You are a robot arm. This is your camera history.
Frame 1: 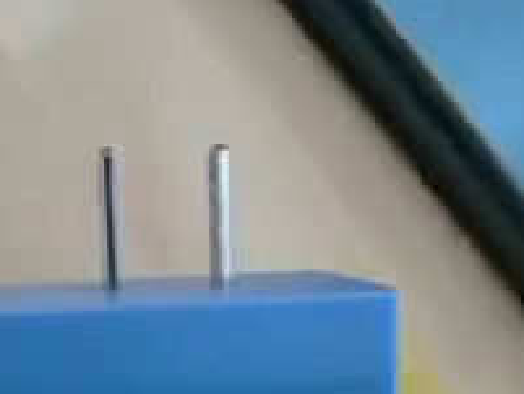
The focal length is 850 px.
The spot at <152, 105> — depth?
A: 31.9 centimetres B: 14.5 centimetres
A
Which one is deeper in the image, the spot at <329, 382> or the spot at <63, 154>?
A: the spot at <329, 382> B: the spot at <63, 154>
B
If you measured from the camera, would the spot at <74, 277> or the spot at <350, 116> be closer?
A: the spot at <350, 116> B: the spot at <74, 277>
B
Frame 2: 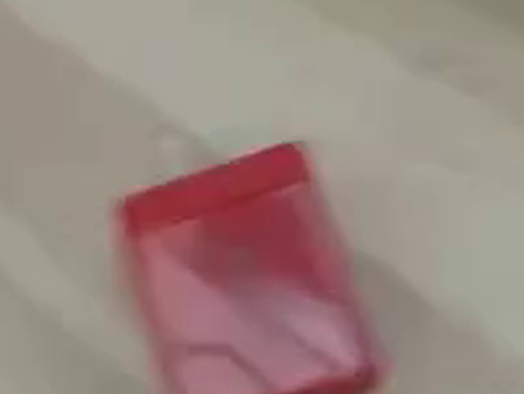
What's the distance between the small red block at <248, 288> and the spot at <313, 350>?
1.9 centimetres.
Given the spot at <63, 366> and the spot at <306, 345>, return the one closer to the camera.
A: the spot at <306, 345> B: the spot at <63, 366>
A
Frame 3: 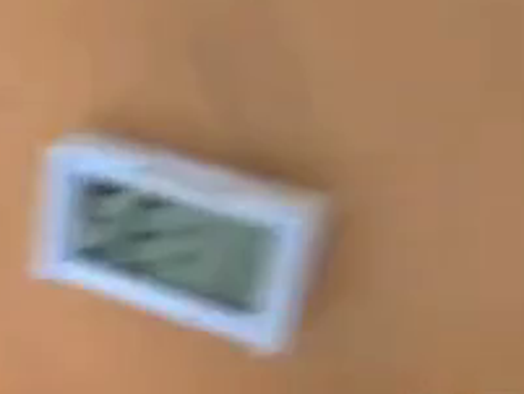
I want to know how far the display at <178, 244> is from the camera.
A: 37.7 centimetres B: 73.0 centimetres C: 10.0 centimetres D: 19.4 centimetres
D
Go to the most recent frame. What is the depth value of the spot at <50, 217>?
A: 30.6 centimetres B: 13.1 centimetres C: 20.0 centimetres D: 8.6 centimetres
C
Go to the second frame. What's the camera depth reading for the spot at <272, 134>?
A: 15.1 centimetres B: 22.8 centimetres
B
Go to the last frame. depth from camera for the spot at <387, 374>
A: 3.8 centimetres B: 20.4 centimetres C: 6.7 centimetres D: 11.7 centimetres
B
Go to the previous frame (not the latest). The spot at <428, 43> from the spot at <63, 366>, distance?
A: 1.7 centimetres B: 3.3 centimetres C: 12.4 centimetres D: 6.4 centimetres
C
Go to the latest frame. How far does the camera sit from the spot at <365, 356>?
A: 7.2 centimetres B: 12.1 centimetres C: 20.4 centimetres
C
